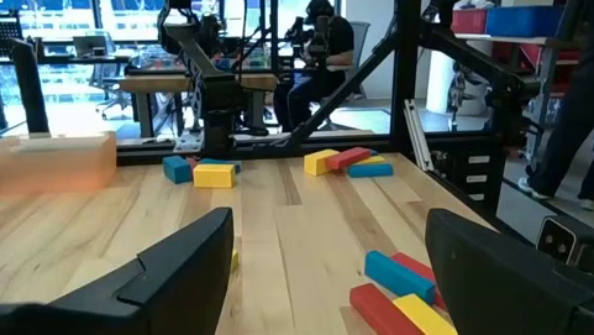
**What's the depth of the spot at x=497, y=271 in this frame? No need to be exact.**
8 centimetres.

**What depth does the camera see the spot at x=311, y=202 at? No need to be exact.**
57 centimetres.

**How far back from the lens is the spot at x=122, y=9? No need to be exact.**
363 centimetres.

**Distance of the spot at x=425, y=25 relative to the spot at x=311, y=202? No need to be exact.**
45 centimetres.

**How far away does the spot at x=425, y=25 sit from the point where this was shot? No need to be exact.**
78 centimetres.

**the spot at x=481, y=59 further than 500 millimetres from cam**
Yep.

